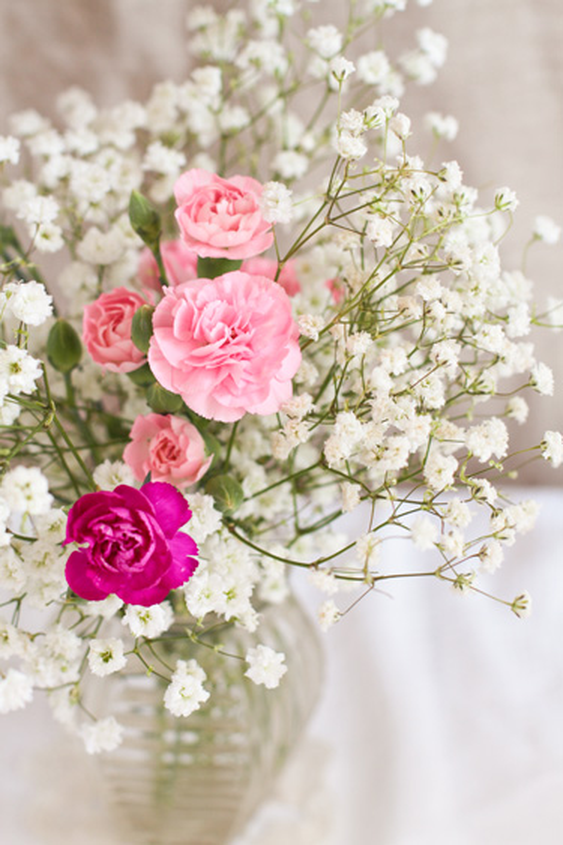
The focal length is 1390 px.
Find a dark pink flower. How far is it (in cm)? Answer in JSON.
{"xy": [129, 544], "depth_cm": 39.5}
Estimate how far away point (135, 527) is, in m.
0.395
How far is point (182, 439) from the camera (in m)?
0.431
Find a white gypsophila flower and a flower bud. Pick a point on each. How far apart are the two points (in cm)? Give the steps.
White gypsophila flower: at (186, 689), depth ≈ 43.4 cm
Flower bud: at (144, 219), depth ≈ 44.9 cm
Offset across the image ≈ 15.0 cm
Depth offset = 44.9 - 43.4 = 1.5 cm
Straight-line distance = √(offset across the image² + depth offset²) = √(15.0² + 1.5²) = 15.1 cm
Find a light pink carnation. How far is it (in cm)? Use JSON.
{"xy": [225, 345], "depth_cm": 40.2}
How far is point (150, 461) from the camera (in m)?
0.432
